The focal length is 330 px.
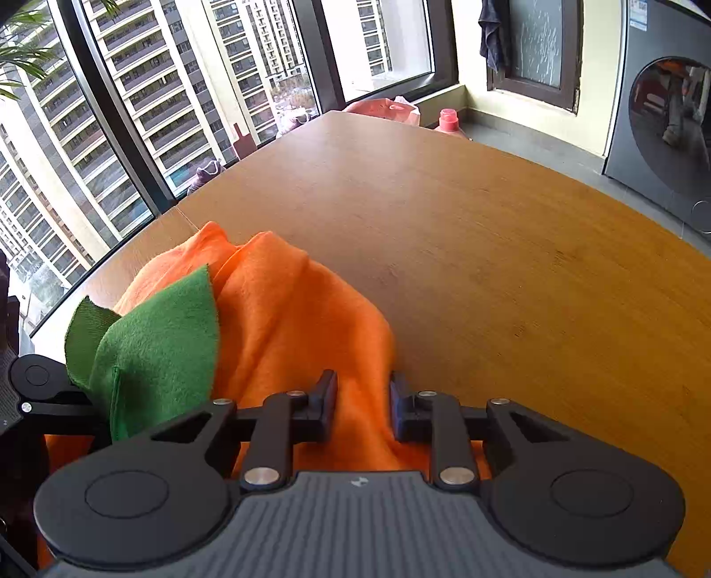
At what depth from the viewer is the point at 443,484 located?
0.05m

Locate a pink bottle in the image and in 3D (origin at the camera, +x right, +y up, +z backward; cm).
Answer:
[449,120], at (27.4, 54.8, -88.0)

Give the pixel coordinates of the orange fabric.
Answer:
[311, 320]

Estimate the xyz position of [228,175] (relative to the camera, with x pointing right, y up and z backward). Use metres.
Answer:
(-0.165, 0.159, -0.376)

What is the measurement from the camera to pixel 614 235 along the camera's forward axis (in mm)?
218

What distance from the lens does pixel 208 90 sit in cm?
81.8

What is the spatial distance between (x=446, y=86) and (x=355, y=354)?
1.66m

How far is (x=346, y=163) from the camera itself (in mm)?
339

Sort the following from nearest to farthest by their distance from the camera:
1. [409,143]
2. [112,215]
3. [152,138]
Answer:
[409,143], [152,138], [112,215]

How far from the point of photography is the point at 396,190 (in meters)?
0.29

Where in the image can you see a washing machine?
(667, 125)

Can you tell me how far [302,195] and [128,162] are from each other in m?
0.80

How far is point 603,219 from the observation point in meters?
0.23

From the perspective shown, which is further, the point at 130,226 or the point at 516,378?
the point at 130,226

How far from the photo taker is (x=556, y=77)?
3.252 feet

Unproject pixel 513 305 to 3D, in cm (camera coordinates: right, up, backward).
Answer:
(10.1, -0.3, -20.1)

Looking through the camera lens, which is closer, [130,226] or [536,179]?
[536,179]

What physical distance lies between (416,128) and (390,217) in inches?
7.09

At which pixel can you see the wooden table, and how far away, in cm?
(489, 245), 23.6 cm

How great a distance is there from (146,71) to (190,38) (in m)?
0.17

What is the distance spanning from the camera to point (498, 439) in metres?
0.07
